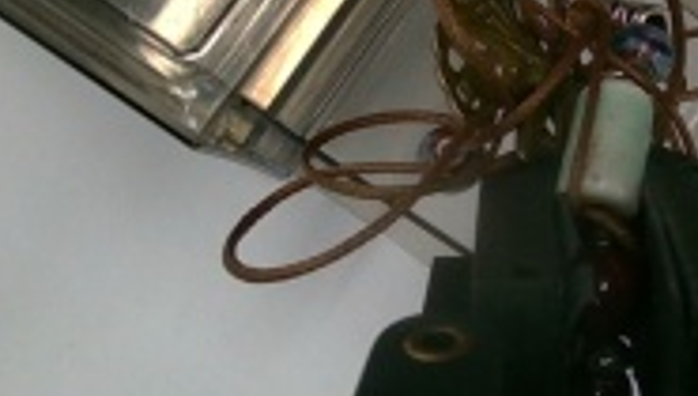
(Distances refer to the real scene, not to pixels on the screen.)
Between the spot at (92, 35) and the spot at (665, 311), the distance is 101 mm.
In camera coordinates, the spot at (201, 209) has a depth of 243 mm.
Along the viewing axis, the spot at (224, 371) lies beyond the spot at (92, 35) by 102 mm.
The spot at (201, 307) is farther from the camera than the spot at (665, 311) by 162 mm.
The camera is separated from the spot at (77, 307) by 244 mm.
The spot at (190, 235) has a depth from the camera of 243 mm.
